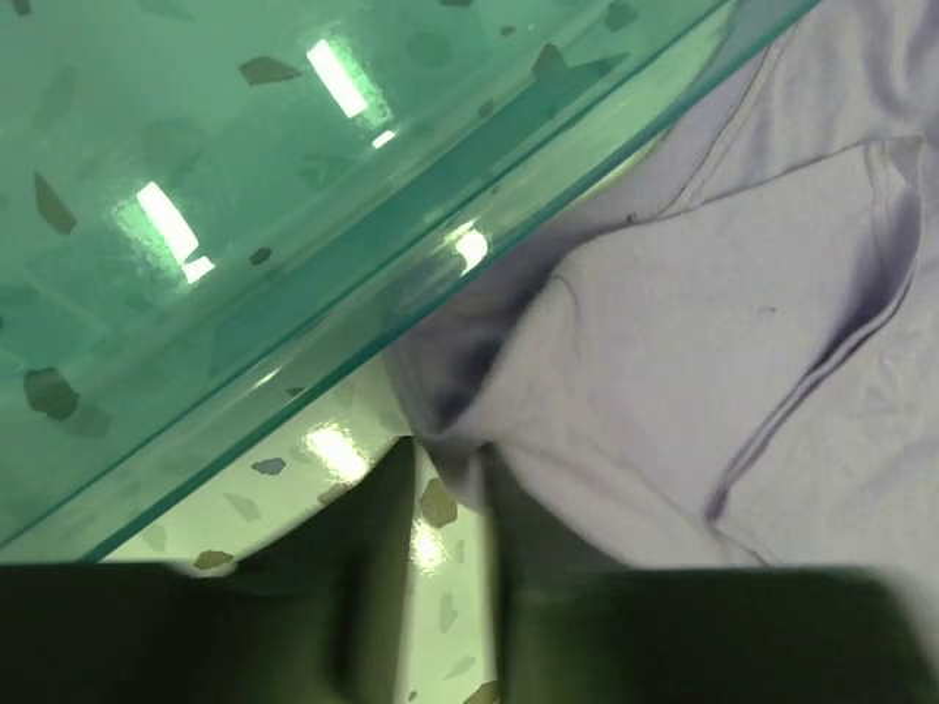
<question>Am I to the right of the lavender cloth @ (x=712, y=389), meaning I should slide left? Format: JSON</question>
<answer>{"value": false}</answer>
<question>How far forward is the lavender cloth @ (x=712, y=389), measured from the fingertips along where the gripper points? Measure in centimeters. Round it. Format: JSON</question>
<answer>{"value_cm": 6}</answer>
